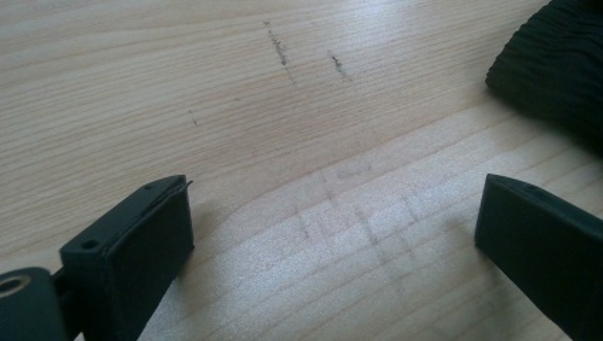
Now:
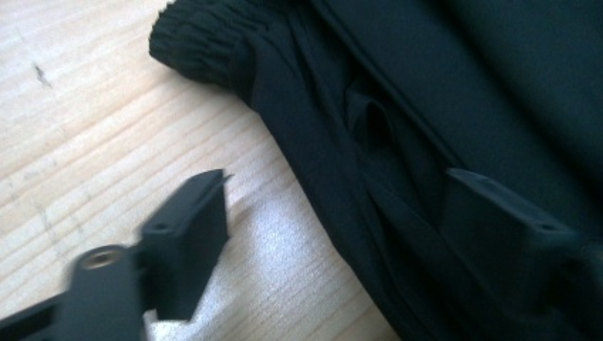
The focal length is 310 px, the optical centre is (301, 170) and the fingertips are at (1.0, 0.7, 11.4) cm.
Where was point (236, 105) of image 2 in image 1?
[576, 150]
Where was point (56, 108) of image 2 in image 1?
[360, 105]
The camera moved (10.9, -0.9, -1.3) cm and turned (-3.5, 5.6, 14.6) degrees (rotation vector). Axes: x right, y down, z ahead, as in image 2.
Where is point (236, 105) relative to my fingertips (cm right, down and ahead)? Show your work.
In image 1: (576, 150)
Lens distortion: small
Without the rotation = (576, 150) rotated by (3.5, -5.6, -14.6) degrees = (514, 72)
Shift in x = 514 - 236 = 278 px
Pixels from centre = 514 - 301 = 213 px
Depth = (focal length * move right - pixels from centre * move ahead) / shift = (310 * 10.9 - 213 * (-1.3)) / 278 = (3379 - (-276.9)) / 278 = 3655.9 / 278 = 13.2 cm
Right of the camera = (x - centre x) * depth / focal length = (236 - 301) * 13.2 / 310 = -2.8 cm
Down from the camera = (y - centre y) * depth / focal length = (105 - 170) * 13.2 / 310 = -2.8 cm
From the fingertips = (right, down, depth) - fingertips = (-2.8, -2.8, 13.2) - (1.0, 0.7, 11.4) = (-3.8, -3.5, 1.8) cm
Between the fingers? no
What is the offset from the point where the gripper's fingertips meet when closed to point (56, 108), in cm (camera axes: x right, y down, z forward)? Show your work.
In image 1: (360, 105)
Lens distortion: small
Without the rotation = (360, 105) rotated by (3.5, -5.6, -14.6) degrees = (309, 77)
Shift in x = 309 - 56 = 253 px
Pixels from centre = 309 - 301 = 8 px
Depth = (focal length * move right - pixels from centre * move ahead) / shift = (310 * 10.9 - 8 * (-1.3)) / 253 = (3379 - (-10.4)) / 253 = 3389.4 / 253 = 13.4 cm
Right of the camera: about -10.8 cm
Down from the camera: about -2.7 cm
From the fingertips = (right, down, depth) - fingertips = (-10.8, -2.7, 13.4) - (1.0, 0.7, 11.4) = (-11.8, -3.4, 2.0) cm
Between the fingers? no
